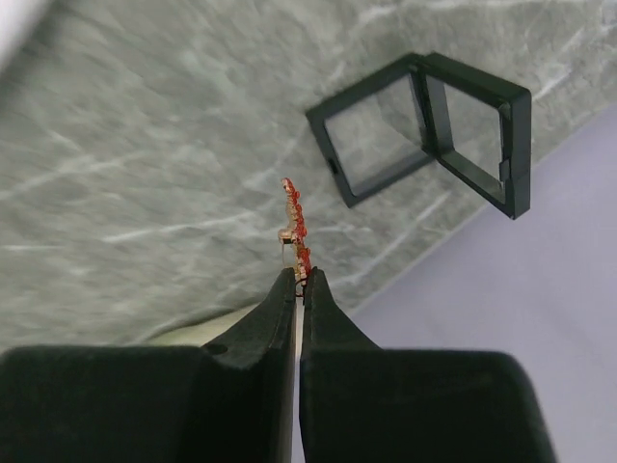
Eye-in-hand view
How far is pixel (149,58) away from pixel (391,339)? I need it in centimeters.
roughly 28.0 centimeters
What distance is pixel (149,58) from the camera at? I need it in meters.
Roughly 0.165 meters from the viewpoint.
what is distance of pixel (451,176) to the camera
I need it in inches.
It's 10.7 inches away.
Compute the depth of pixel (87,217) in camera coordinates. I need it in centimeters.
About 19.7 centimeters from the camera.
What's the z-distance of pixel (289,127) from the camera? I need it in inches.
Depth: 8.1 inches.
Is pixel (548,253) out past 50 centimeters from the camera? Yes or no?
No.
